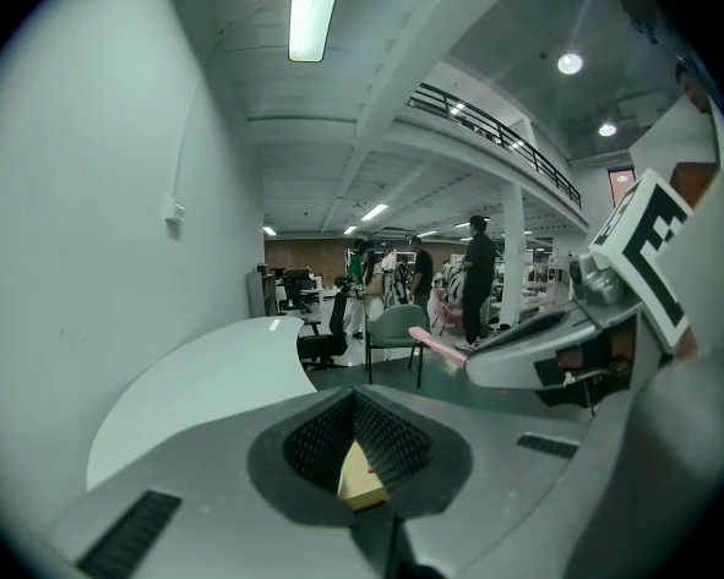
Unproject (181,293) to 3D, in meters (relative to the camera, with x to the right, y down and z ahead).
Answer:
(-0.812, 0.010, 0.628)

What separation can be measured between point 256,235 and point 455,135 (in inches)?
106.07

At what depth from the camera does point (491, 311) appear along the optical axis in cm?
350.1

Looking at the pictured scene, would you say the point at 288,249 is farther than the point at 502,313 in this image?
Yes

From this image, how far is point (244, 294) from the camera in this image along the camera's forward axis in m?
1.517

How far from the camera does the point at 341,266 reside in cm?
507.8

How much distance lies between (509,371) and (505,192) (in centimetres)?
363.8

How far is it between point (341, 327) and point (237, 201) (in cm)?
161.9

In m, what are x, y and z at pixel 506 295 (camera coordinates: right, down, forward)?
(2.361, 0.083, 2.624)

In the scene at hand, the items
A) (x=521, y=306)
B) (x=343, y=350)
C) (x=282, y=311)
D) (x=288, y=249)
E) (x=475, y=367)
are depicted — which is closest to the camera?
(x=475, y=367)

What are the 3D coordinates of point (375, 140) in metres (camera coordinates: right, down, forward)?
(0.155, -1.532, 1.614)

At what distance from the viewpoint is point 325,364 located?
212.2 cm

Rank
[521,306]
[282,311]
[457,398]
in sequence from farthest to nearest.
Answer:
1. [521,306]
2. [282,311]
3. [457,398]

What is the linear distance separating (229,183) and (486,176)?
3175mm

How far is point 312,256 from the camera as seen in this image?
4.811 m

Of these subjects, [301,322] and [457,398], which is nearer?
[301,322]

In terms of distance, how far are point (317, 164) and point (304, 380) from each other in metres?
2.892

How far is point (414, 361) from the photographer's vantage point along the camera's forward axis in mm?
1995

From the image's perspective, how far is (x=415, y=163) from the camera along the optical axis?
2.505 m

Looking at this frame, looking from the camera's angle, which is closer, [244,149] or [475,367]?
[475,367]

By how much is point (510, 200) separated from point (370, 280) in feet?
8.668

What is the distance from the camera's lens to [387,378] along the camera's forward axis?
1.662 metres

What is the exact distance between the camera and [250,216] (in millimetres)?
1716
